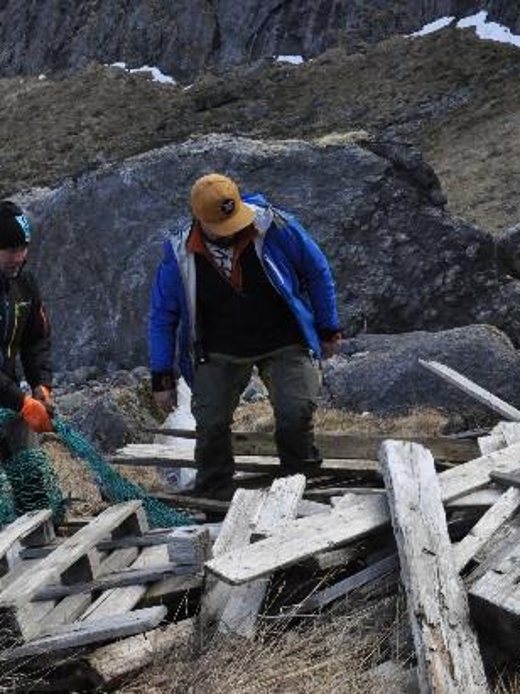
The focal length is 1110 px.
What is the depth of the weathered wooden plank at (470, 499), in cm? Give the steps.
Edge pixels: (445, 506), (502, 491)
Actual size ≈ 29.3 cm
Apparent size = √((502 − 445)² + (506 − 491)²) = 59 px
Distance = focal length × actual size ÷ apparent size = 1110 × 29.3 ÷ 59 = 551.2 cm
